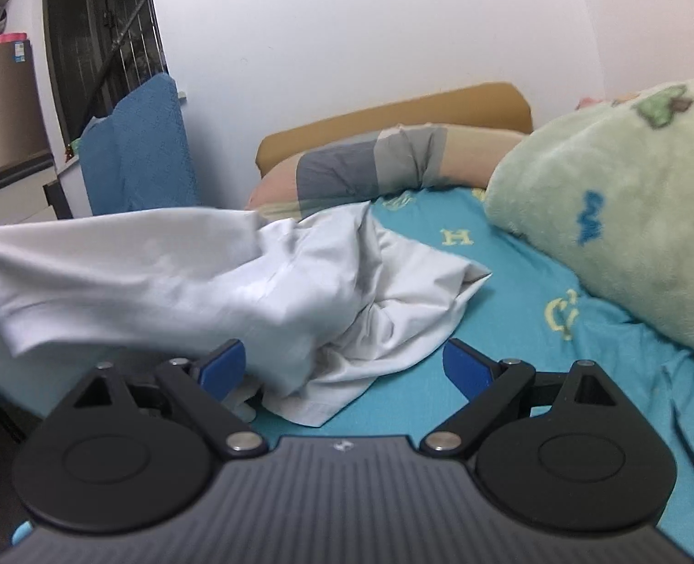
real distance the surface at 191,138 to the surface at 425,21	37 inches
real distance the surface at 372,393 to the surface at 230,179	44 inches
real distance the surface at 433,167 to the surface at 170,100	33 inches
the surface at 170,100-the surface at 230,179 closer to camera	The surface at 170,100
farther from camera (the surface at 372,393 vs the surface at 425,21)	The surface at 425,21
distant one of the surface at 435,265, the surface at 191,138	The surface at 191,138
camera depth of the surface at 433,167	24 inches
